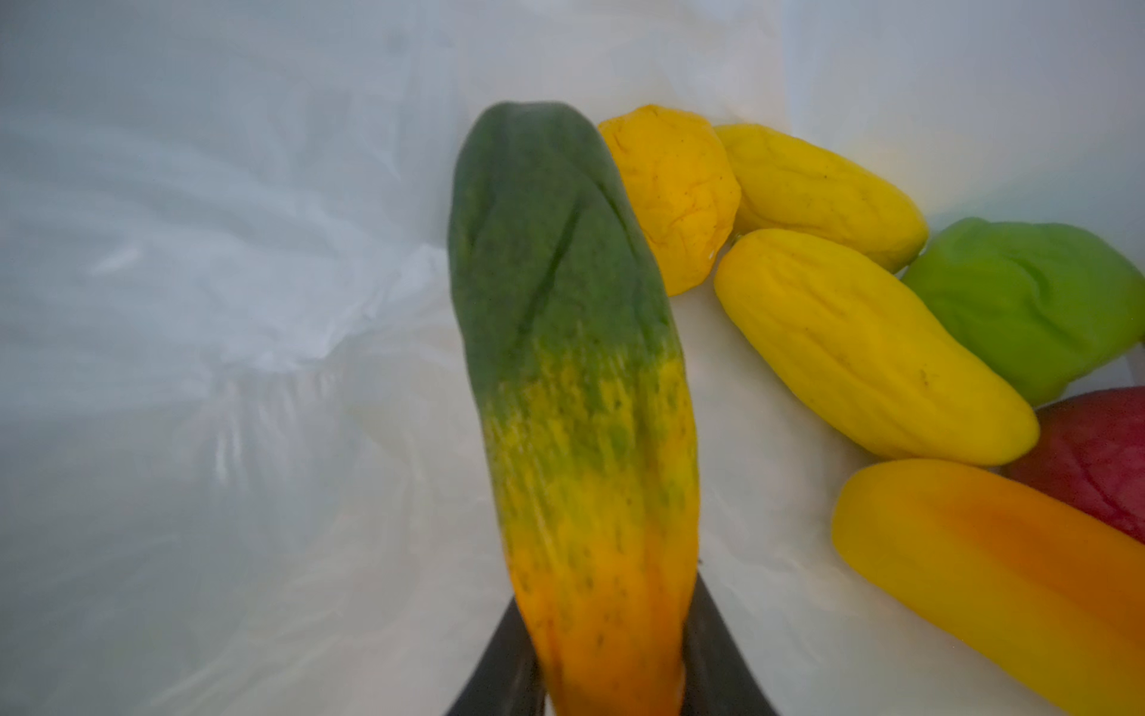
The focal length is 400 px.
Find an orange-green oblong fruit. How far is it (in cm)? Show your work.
Location: (1003, 565)
Edges: (970, 646), (1049, 497)
Size in the image = √((1049 - 970)² + (646 - 497)²) = 169 px
Physical size ≈ 5.1 cm
Distance from the camera = focal length · physical size / size in the image = 400 · 5.1 / 169 = 12.1 cm
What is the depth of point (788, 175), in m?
0.176
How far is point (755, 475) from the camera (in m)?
0.169
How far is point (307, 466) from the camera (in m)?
0.161
